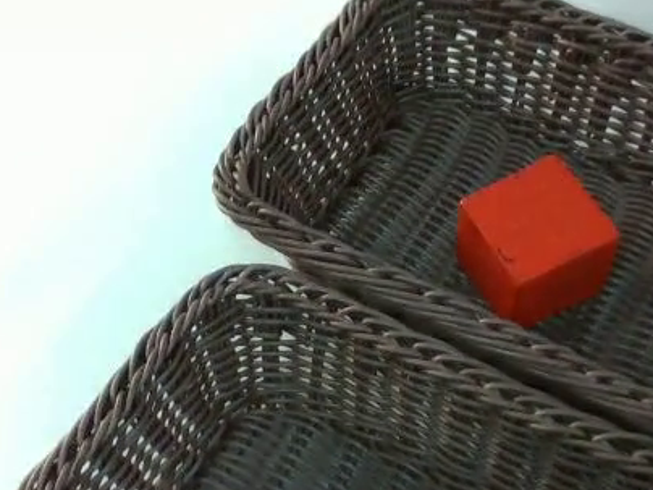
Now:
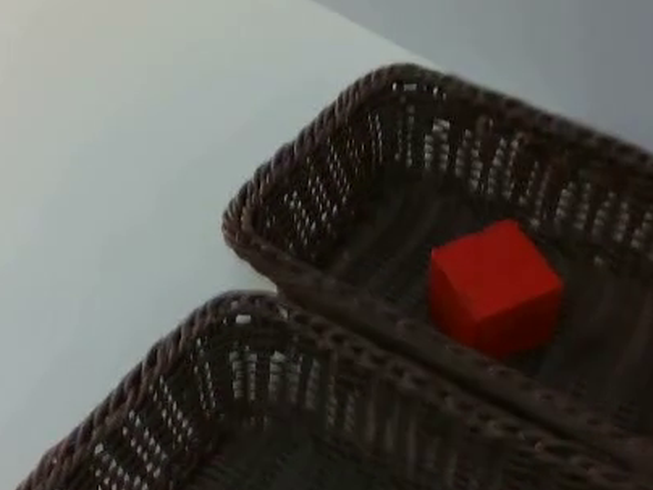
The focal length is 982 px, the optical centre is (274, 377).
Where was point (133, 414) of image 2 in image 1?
[123, 422]
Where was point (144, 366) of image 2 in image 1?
[132, 364]
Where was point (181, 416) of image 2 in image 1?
[180, 413]
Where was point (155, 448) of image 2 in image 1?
[153, 454]
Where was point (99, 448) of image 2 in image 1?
[86, 466]
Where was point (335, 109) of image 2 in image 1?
[339, 25]
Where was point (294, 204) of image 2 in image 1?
[298, 147]
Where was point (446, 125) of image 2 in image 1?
[473, 34]
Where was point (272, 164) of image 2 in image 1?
[268, 102]
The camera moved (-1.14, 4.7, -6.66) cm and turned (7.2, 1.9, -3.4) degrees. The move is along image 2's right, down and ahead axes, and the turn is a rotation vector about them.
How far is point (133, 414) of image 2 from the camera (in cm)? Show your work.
Same point in image 1: (123, 422)
Lens distortion: small
Without the rotation = (123, 422) rotated by (-7.2, -1.9, 3.4) degrees = (81, 537)
Shift in y = 537 − 414 = 123 px
Pixels from centre = 537 − 377 = 160 px
Depth = (focal length × move down − pixels from centre × move ahead) ÷ shift = (982 × 4.7 − 160 × (-6.66)) ÷ 123 = (4615.4 − (-1065.6)) ÷ 123 = 5681 ÷ 123 = 46.2 cm
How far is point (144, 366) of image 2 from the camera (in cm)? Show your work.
Same point in image 1: (132, 364)
Lens distortion: small
Without the rotation = (132, 364) rotated by (-7.2, -1.9, 3.4) degrees = (95, 479)
Shift in y = 479 − 366 = 113 px
Pixels from centre = 479 − 377 = 102 px
Depth = (focal length × move down − pixels from centre × move ahead) ÷ shift = (982 × 4.7 − 102 × (-6.66)) ÷ 113 = (4615.4 − (-679.32)) ÷ 113 = 5294.72 ÷ 113 = 46.9 cm
